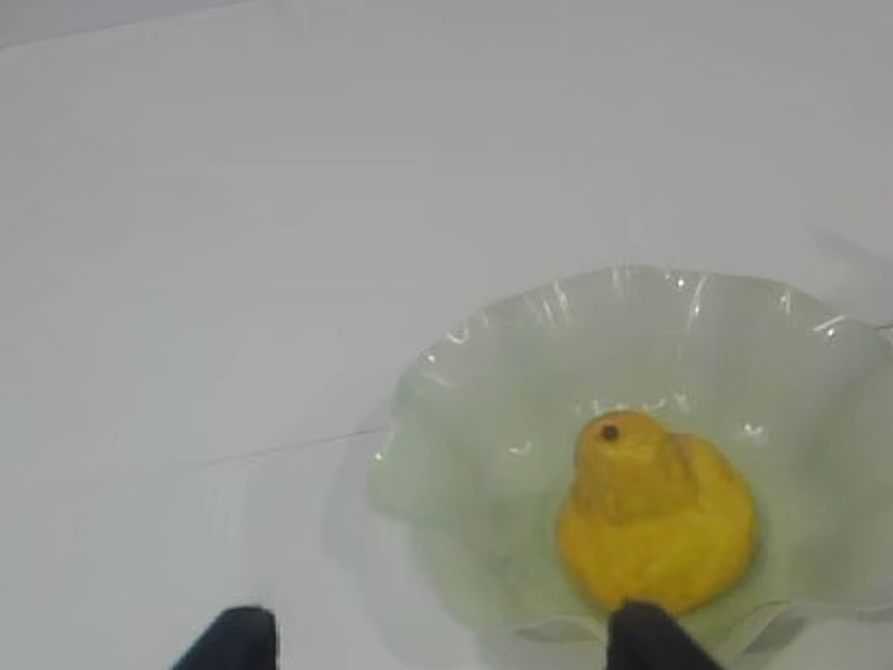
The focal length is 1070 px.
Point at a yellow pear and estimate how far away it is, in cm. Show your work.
Position in the image: (655, 526)
Edge pixels: (561, 506), (756, 518)
Size in the image = sqrt((756 - 561)^2 + (518 - 506)^2) = 195 px
Actual size ≈ 7.0 cm
Distance from the camera = focal length * actual size / size in the image = 1070 * 7.0 / 195 = 38.4 cm
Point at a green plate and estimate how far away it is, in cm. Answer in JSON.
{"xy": [473, 379], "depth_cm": 48.0}
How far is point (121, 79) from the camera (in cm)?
88.8
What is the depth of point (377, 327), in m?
0.586
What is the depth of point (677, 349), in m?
0.494
